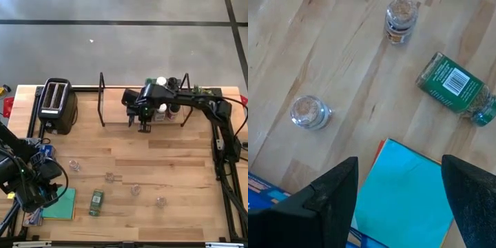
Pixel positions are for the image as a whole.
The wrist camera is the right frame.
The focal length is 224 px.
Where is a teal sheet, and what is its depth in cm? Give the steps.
Location: (402, 179)
Edges: (365, 180), (449, 224)
Span in pixels = √((449 − 365)² + (224 − 180)²) = 95 px
Actual span ≈ 12.7 cm
Distance = focal length × actual span ÷ span in pixels = 224 × 12.7 ÷ 95 = 29.9 cm
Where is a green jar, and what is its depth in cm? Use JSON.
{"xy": [459, 88], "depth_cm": 27.8}
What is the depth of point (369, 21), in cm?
32.7
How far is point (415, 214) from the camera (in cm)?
29.4
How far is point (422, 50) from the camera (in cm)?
32.6
